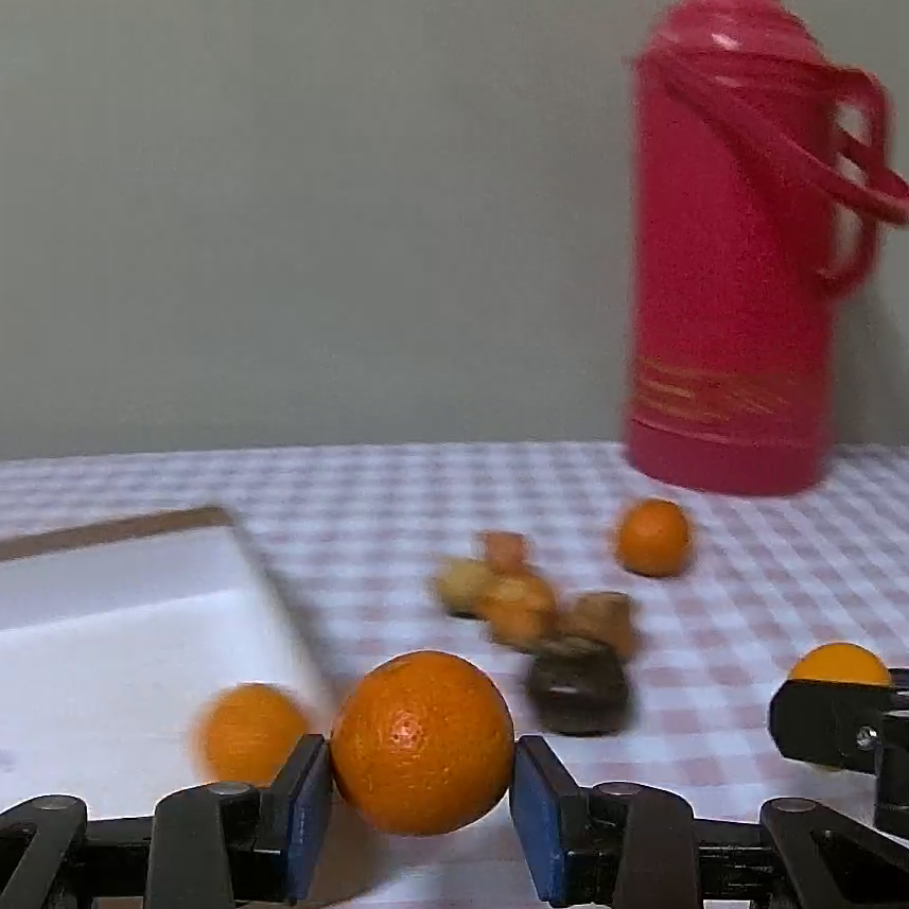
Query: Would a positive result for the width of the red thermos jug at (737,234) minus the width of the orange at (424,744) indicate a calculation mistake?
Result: No
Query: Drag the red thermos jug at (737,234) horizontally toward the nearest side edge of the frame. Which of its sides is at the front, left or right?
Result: Right
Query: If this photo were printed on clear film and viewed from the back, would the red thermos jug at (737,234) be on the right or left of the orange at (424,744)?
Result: Left
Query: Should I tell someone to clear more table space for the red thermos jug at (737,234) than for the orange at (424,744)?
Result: Yes
